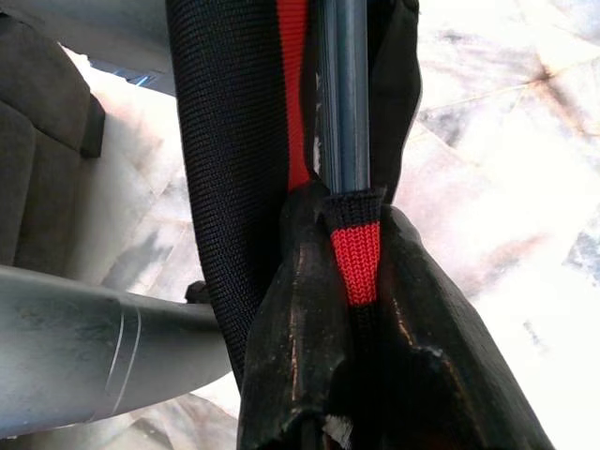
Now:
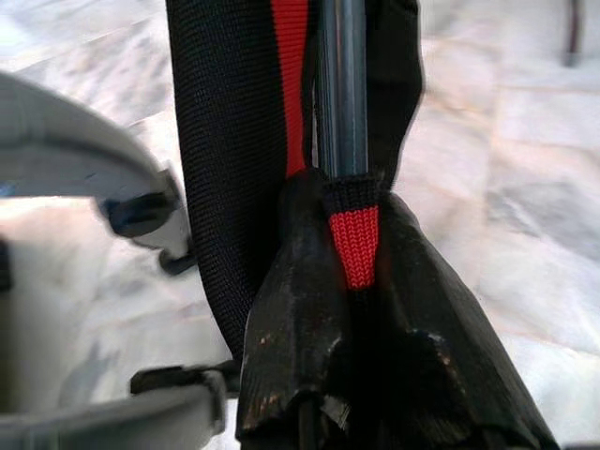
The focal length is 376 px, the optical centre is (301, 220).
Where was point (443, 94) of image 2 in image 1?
[583, 114]
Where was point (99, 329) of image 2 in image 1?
[160, 222]
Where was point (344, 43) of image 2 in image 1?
moved
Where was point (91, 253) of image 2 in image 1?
[173, 151]
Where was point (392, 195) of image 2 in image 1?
on the gripper
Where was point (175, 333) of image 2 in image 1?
hidden
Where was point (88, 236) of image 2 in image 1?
[175, 134]
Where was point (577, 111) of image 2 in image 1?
out of view
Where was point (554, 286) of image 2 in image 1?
out of view
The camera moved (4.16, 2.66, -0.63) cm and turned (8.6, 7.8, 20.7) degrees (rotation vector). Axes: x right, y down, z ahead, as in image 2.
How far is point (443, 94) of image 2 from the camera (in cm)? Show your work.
Same point in image 1: (583, 114)
Lens distortion: small
Corrected for the turn = (583, 114) rotated by (-8.6, -7.8, -20.7) degrees = (463, 105)
Shift in x = 463 - 443 = 20 px
Pixels from centre = 463 - 301 = 162 px
Depth = (focal length * move right - pixels from centre * move ahead) / shift = (376 * 4.16 - 162 * (-0.63)) / 20 = (1564.16 - (-102.06)) / 20 = 1666.22 / 20 = 83.3 cm
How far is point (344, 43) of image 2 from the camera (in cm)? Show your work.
Same point in image 1: it moved, so can't triangulate
Depth by eye: about 8.4 cm
